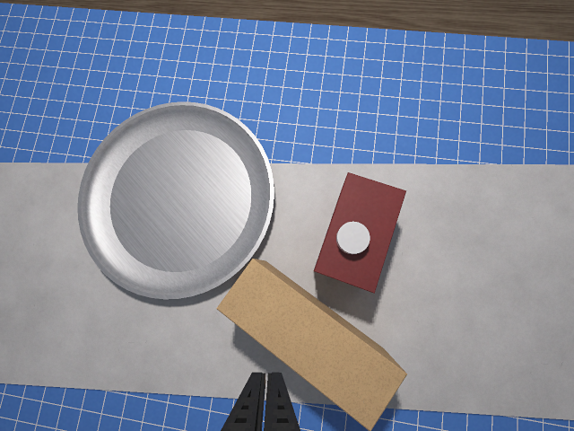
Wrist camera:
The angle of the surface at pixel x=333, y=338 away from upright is 90°.
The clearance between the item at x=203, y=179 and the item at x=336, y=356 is 1.1 cm.
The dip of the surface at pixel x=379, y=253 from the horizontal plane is 0°.
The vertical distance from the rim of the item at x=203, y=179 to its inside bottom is 1.3 cm.
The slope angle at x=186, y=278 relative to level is 18°.
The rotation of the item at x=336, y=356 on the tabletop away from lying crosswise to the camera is 36°.
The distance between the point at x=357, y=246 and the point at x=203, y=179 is 16.8 cm.
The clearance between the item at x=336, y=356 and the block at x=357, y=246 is 1.8 cm.
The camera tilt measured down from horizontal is 79°.
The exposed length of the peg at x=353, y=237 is 1.0 cm.
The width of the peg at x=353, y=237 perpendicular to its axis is 2.3 cm.
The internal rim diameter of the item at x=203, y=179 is 18.2 cm.
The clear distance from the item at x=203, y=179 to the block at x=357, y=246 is 5.1 cm.
